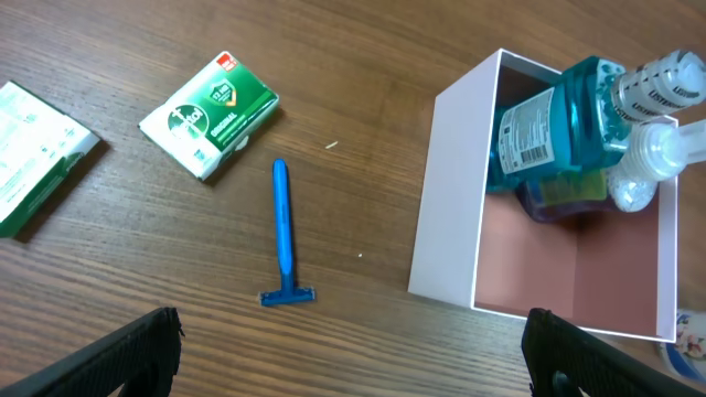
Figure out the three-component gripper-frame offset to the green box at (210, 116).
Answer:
103 mm left; 12 mm up; 188 mm forward
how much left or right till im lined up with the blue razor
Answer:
52 mm left
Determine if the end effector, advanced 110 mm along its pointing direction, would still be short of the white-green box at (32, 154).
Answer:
Yes
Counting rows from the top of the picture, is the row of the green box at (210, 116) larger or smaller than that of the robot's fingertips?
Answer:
Smaller
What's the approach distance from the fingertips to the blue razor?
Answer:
166 mm
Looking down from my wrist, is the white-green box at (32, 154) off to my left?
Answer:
Yes
